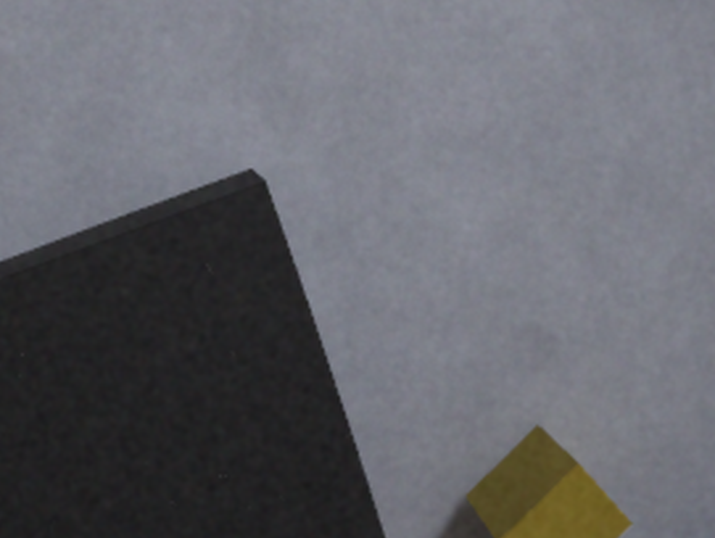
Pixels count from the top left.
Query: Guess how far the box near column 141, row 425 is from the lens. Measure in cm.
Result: Approximately 20 cm
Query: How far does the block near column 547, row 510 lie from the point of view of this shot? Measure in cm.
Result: Approximately 24 cm
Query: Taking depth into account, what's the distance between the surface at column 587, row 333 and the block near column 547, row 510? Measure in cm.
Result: Approximately 6 cm
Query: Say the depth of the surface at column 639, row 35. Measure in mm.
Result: Approximately 252 mm
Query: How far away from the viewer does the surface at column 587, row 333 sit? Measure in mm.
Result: Approximately 266 mm
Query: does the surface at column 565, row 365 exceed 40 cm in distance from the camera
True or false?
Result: False
